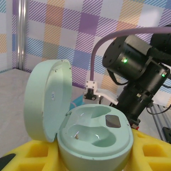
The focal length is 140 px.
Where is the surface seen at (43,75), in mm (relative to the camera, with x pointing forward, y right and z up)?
(57, -16, 4)

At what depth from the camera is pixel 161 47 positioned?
242 millimetres

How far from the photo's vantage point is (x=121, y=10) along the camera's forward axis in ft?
2.001

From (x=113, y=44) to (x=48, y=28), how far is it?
57.1 cm

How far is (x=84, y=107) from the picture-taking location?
97 mm

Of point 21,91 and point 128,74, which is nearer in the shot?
point 128,74

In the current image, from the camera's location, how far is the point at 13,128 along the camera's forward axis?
0.373 metres

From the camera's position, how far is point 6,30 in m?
0.675

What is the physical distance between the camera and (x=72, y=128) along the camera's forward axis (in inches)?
2.90

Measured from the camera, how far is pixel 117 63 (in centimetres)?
21.7

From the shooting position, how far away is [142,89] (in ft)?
0.826

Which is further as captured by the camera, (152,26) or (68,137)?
(152,26)

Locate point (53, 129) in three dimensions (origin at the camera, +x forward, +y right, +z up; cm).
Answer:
(7.2, -1.6, -2.2)

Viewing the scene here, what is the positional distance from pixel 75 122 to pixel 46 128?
1.9 cm

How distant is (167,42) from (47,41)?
637 mm

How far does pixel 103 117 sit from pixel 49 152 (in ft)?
0.115

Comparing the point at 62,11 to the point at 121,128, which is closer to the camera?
the point at 121,128

